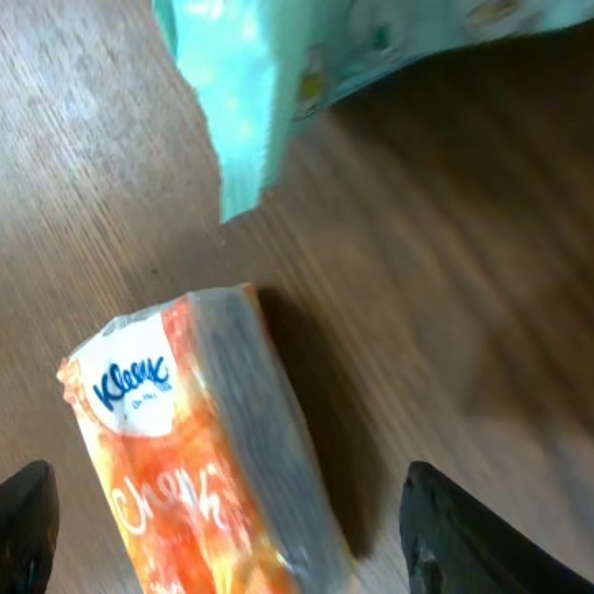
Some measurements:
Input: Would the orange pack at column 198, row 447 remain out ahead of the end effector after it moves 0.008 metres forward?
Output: yes
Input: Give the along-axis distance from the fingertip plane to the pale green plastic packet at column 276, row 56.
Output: 0.7 inches
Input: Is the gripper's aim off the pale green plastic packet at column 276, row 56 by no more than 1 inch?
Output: no
